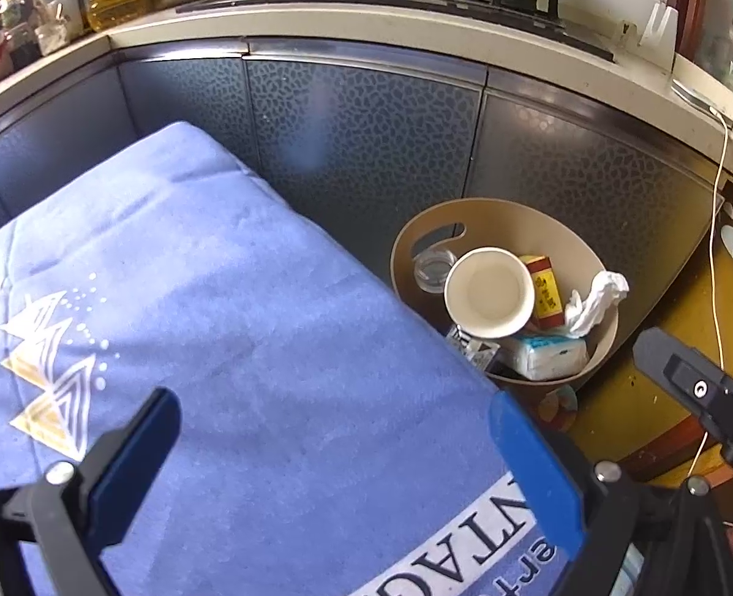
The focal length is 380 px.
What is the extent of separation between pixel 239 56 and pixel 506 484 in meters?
0.64

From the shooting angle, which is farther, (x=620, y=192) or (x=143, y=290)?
(x=620, y=192)

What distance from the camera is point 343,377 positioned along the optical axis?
0.20m

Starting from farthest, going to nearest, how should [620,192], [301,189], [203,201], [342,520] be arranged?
[301,189], [620,192], [203,201], [342,520]

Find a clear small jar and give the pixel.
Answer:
(428,270)

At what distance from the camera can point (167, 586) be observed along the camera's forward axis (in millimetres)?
129

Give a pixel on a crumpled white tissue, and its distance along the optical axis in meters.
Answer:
(597, 299), 0.273 meters

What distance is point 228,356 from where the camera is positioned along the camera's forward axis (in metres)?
0.20

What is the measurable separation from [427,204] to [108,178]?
44.4cm

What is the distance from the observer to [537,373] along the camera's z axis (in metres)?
0.28

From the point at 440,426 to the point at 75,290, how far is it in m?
0.27

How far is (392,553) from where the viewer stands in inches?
6.09

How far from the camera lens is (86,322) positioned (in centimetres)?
20.3

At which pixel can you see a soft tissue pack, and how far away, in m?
(548,354), 0.275 m

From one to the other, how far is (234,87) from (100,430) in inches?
22.64

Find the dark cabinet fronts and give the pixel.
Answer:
(364, 137)

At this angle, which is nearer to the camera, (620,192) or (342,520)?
(342,520)

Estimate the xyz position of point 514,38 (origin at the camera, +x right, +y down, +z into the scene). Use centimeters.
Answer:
(17.2, -28.5, 32.4)

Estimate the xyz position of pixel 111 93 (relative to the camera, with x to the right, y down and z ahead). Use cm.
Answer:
(-54.7, -45.2, 59.9)

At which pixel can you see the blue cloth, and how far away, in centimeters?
[218, 333], 20.6 centimeters

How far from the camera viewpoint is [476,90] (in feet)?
1.34

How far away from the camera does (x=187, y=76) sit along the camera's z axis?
1.808 feet

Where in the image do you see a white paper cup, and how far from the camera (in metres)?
[488, 291], 0.295 metres
